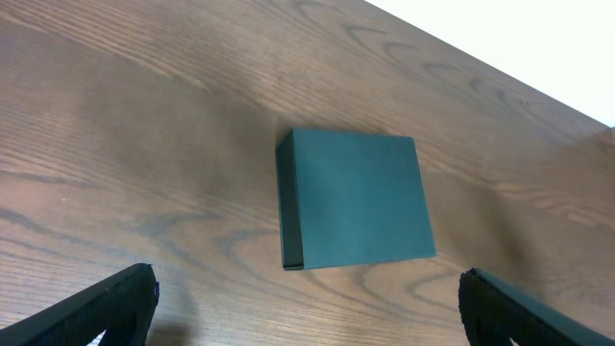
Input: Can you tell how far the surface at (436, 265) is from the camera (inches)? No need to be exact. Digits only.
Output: 21
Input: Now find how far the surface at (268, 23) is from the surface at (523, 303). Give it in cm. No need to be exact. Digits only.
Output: 58
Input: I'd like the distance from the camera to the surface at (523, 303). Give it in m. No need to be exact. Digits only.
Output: 0.07
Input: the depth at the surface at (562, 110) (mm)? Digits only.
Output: 849
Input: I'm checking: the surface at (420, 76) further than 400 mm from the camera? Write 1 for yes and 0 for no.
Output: 1
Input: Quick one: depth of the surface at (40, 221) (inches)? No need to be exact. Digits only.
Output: 14
